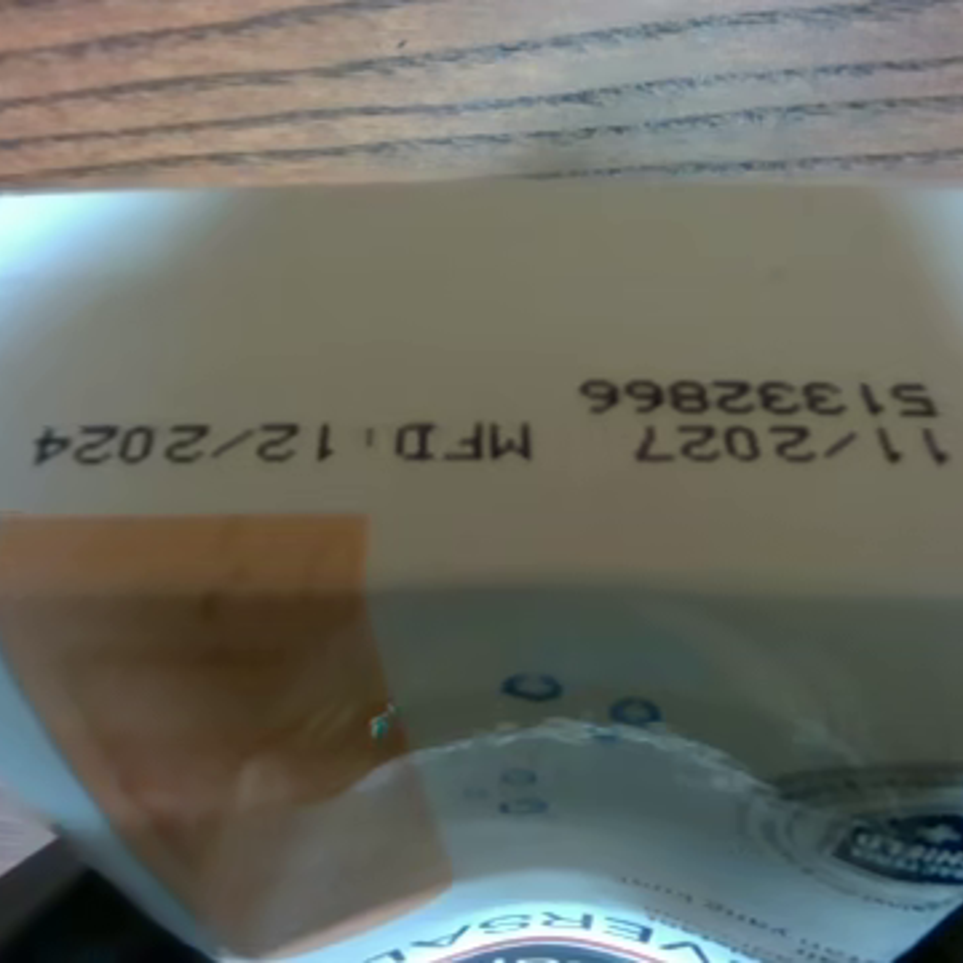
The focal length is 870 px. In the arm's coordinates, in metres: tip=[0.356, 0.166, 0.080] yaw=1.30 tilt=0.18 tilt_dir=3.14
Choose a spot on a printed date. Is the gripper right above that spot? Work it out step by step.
Printed date: pixel (464, 442)
Going straight down, the gripper lands at: (551, 538)
Gap right in the image: about -0.002 m
Gap up in the image: about 0.047 m
Image right, in the arm's axes = (cos(yaw), sin(yaw)) = (cos(1.30), sin(1.30)) = (0.267, 0.964)
Image up, in the arm's axes = (-sin(yaw), cos(yaw)) = (-0.964, 0.267)
Move = gap right * image right + gap up * image up = -0.002 * (0.267, 0.964) + 0.047 * (-0.964, 0.267) = (-0.046, 0.011) m
New position = tip + move = (0.356, 0.166) + (-0.046, 0.011) = (0.310, 0.177) m
Distance to move = sqrt((-0.046)^2 + 0.011^2) = 0.047 m
Lined up (within 0.02 m)? 0.047 >= 0.02, so no
